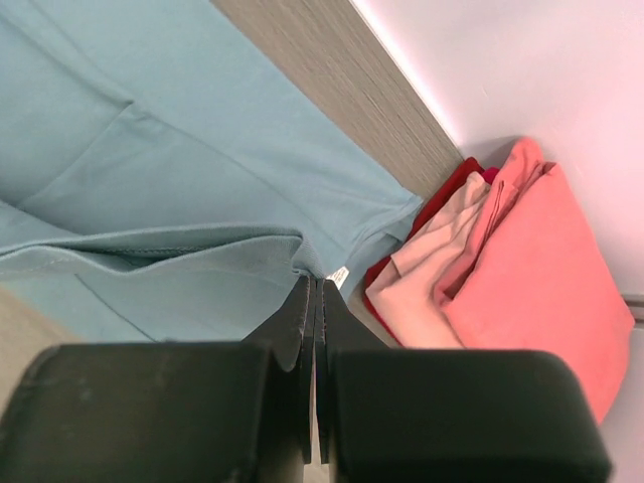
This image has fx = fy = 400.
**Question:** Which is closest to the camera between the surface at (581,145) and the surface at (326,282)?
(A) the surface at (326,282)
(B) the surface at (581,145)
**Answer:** (A) the surface at (326,282)

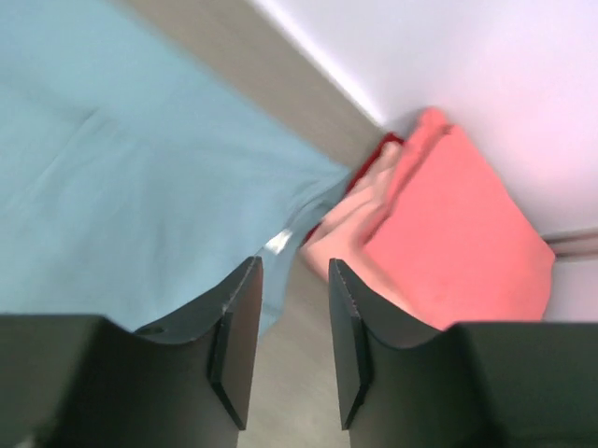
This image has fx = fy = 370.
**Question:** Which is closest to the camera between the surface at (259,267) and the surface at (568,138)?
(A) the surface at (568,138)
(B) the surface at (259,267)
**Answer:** (B) the surface at (259,267)

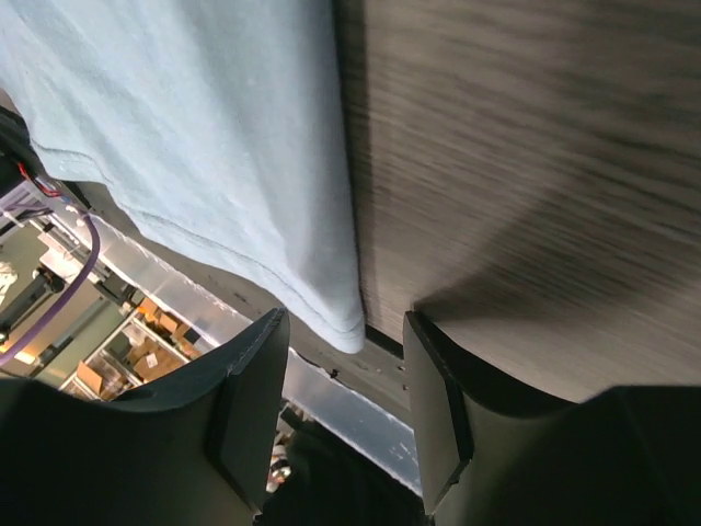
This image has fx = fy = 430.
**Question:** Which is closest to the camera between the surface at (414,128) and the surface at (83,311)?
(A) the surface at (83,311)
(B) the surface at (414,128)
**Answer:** (B) the surface at (414,128)

